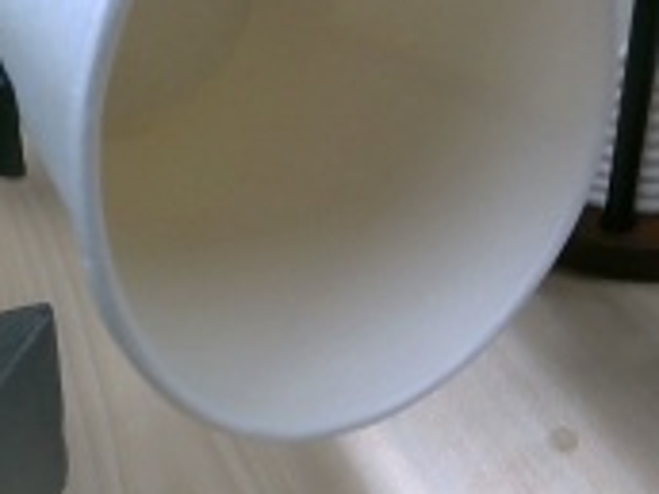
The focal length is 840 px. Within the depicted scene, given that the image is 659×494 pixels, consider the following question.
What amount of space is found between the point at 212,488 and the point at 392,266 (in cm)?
7.8

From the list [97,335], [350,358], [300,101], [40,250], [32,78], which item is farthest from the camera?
[40,250]

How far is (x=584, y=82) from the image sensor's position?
11.1 centimetres

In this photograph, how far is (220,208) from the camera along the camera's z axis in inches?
5.47

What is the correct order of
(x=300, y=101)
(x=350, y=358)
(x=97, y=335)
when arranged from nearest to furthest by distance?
(x=350, y=358), (x=300, y=101), (x=97, y=335)

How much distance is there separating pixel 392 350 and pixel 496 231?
0.075ft

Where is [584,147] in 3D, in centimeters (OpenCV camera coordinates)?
(3.4, -1.3, 11.3)

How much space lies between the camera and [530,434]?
6.97 inches

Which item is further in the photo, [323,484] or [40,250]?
[40,250]

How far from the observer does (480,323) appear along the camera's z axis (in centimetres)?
11.6

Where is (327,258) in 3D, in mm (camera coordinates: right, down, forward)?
(0, 2, 129)

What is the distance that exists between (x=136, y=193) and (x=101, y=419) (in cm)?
7.7

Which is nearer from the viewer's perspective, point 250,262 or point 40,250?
point 250,262

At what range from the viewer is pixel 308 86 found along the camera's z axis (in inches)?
5.77

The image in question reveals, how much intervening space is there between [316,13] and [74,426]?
4.41 inches

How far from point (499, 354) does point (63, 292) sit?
0.402 feet

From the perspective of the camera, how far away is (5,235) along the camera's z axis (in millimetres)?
260

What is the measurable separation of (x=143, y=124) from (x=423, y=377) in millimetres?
75

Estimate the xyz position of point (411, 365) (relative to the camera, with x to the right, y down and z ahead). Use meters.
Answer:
(0.011, 0.016, 0.114)

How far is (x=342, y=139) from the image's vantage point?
0.140 metres

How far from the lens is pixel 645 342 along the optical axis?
19.3 centimetres

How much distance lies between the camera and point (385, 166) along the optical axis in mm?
134

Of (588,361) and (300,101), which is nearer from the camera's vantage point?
(300,101)
